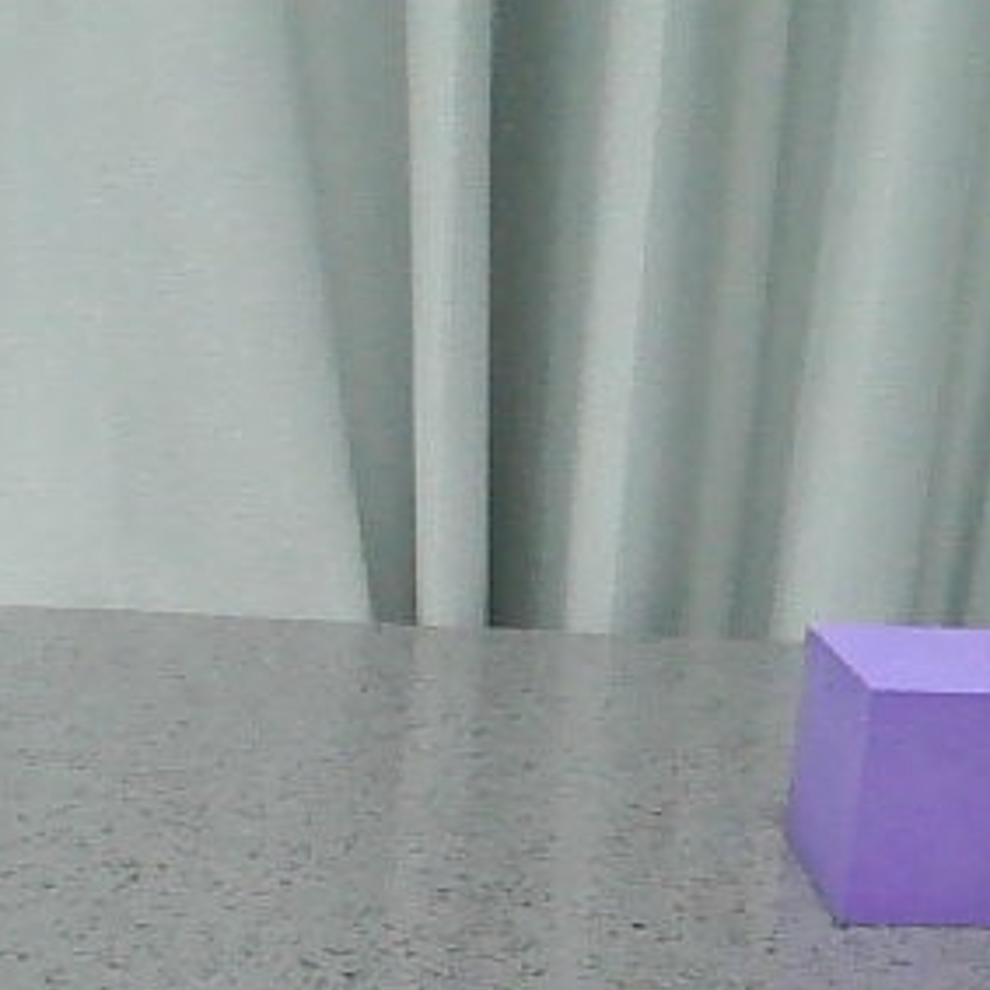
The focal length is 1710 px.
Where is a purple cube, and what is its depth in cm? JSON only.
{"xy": [953, 746], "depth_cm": 40.0}
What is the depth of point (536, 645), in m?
0.646
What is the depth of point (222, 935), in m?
0.388
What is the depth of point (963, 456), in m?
0.691
